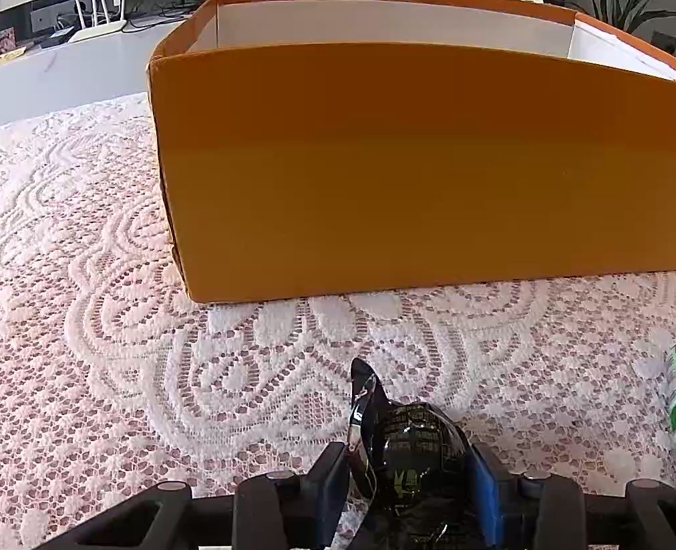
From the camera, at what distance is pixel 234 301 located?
0.232 metres

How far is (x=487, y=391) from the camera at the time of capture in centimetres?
19.3

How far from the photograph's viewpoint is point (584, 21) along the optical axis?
34.3 centimetres

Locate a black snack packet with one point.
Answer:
[412, 466]

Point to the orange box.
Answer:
[445,165]

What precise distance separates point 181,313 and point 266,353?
5.1 cm

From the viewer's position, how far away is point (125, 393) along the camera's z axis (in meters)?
0.192

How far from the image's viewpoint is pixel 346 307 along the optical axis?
0.232 meters

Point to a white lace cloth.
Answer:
[45, 292]

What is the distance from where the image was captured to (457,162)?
0.647 ft

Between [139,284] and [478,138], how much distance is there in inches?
6.99

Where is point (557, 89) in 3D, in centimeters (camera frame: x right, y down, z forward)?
(8.5, -7.8, 17.8)

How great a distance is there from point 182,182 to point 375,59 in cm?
8.6

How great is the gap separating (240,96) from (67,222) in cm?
19.2

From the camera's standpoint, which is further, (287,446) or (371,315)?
(371,315)

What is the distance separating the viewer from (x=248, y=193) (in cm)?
19.6

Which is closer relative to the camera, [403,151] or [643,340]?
[403,151]

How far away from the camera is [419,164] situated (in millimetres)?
196

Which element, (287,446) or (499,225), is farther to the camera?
(499,225)

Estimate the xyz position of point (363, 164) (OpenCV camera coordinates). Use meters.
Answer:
(0.009, -0.044, 0.194)
